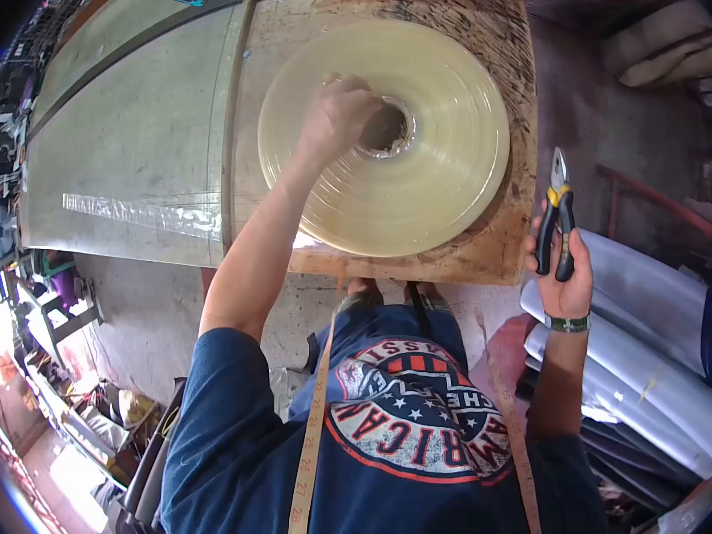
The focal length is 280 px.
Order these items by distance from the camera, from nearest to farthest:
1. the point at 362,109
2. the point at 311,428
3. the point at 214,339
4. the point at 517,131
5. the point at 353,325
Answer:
the point at 311,428 → the point at 214,339 → the point at 362,109 → the point at 517,131 → the point at 353,325

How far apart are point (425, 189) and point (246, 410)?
1.155ft

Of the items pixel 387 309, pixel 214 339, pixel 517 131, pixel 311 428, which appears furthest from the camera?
pixel 387 309

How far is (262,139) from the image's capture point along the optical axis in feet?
1.249

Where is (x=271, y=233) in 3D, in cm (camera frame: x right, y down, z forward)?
(-9.9, -3.8, 30.6)

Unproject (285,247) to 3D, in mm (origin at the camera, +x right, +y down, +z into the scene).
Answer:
(-87, -24, 334)

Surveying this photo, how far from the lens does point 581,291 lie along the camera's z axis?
0.763 feet

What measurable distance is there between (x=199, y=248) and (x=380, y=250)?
1.174ft

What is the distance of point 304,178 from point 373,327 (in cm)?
35.7

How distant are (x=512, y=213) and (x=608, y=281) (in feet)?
2.776

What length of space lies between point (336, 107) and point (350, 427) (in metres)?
0.353

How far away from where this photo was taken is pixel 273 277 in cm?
32.6

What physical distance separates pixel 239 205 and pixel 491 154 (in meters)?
0.438

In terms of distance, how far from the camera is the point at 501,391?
0.856 feet

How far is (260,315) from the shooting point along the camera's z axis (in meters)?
0.318

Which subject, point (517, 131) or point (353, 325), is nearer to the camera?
point (517, 131)

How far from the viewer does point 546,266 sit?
11.37 inches

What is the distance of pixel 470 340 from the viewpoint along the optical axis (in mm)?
1381

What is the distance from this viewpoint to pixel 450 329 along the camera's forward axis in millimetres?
602

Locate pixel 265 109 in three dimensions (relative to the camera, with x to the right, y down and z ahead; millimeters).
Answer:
(-148, -248, 366)

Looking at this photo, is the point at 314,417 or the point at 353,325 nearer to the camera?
the point at 314,417

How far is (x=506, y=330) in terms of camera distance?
135.0 centimetres
